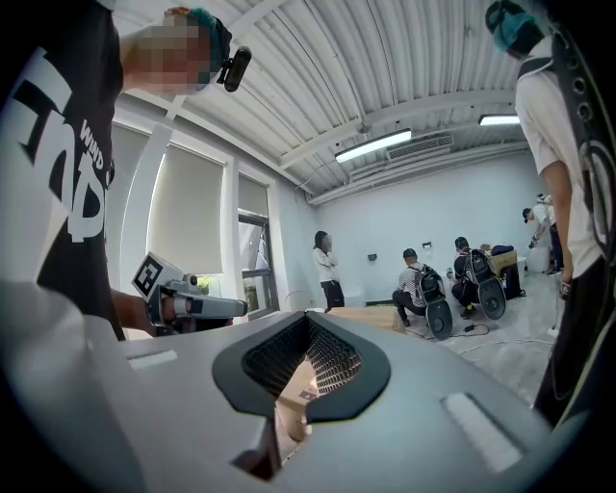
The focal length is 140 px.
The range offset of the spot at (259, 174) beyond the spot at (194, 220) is 0.8 metres.
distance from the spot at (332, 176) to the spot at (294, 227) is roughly 1.4 metres
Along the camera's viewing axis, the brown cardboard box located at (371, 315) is 0.9 metres out.
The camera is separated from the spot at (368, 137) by 1.8 metres.
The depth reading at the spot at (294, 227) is 2.5 metres.
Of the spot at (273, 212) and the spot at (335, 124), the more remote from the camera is the spot at (273, 212).
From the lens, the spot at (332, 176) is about 2.9 metres away.
